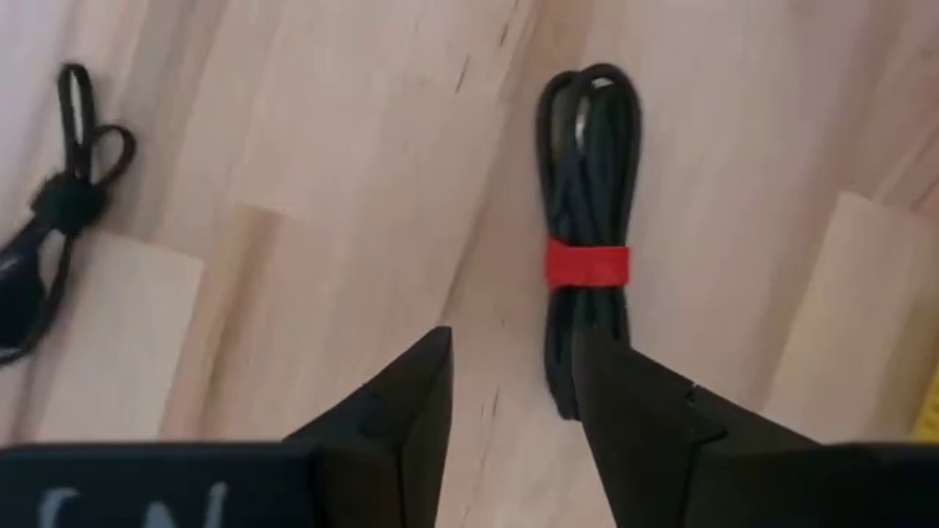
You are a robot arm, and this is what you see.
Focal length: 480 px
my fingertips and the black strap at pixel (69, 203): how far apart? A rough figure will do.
Around 7 inches, I'd say.
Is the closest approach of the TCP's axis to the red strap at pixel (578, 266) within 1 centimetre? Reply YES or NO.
NO.
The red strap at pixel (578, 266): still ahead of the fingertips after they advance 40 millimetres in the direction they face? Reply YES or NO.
YES.
